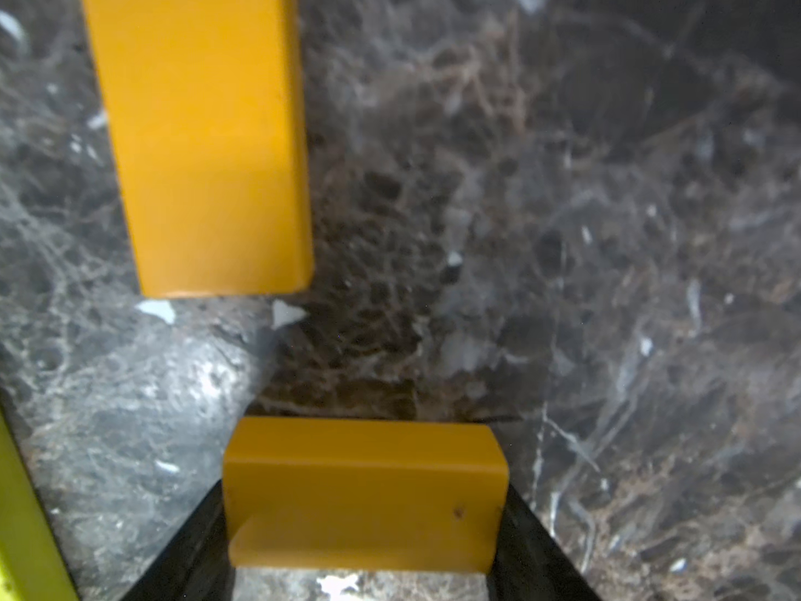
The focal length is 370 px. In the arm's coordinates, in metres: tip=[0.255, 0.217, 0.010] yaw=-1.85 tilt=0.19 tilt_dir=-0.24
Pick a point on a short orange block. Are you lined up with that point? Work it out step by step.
Short orange block: at (363, 466)
Where the gripper would land: (360, 487)
Gap right in the image ≈ 0.001 m
Gap up in the image ≈ 0.018 m
Image right, in the arm's axes = (cos(yaw), sin(yaw)) = (cos(-1.85), sin(-1.85)) = (-0.276, -0.961)
Image up, in the arm's axes = (-sin(yaw), cos(yaw)) = (0.961, -0.276)
Move = gap right · image right + gap up · image up = 0.001 · (-0.276, -0.961) + 0.018 · (0.961, -0.276) = (0.017, -0.006) m
Goal = tip + move = (0.255, 0.217) + (0.017, -0.006) = (0.272, 0.211) m
Length of the move = √(0.017² + (-0.006)²) = 0.018 m
Lined up (within 0.02 m)? 0.018 < 0.02, so yes
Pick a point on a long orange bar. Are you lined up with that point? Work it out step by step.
Long orange bar: at (200, 114)
Where the gripper would land: (360, 487)
Gap right in the image ≈ -0.024 m
Gap up in the image ≈ 0.081 m
Image right, in the arm's axes = (cos(yaw), sin(yaw)) = (cos(-1.85), sin(-1.85)) = (-0.276, -0.961)
Image up, in the arm's axes = (-sin(yaw), cos(yaw)) = (0.961, -0.276)
Move = gap right · image right + gap up · image up = -0.024 · (-0.276, -0.961) + 0.081 · (0.961, -0.276) = (0.084, 0.001) m
Goal = tip + move = (0.255, 0.217) + (0.084, 0.001) = (0.339, 0.218) m
Length of the move = √(0.084² + 0.001²) = 0.084 m
Lined up (within 0.02 m)? 0.084 ≥ 0.02, so no
